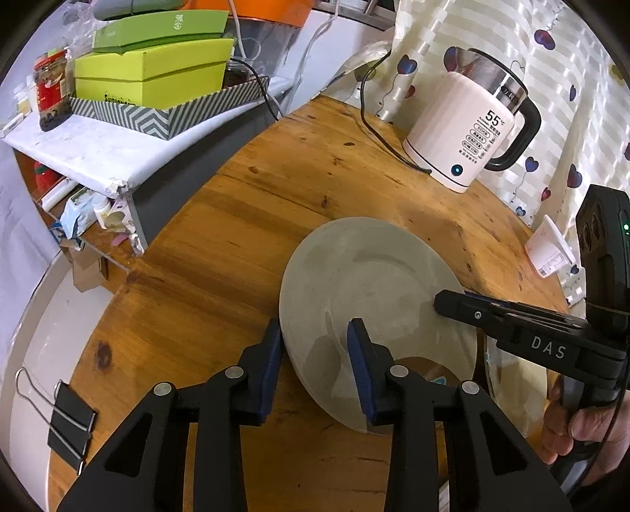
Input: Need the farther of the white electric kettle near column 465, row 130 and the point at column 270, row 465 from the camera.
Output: the white electric kettle near column 465, row 130
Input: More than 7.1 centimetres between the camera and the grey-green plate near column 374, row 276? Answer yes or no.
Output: yes
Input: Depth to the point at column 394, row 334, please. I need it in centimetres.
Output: 14.2 centimetres
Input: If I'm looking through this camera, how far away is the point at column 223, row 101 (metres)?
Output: 0.245 metres
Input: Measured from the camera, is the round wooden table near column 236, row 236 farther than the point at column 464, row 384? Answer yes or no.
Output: yes
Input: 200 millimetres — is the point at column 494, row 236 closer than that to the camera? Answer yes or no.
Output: no
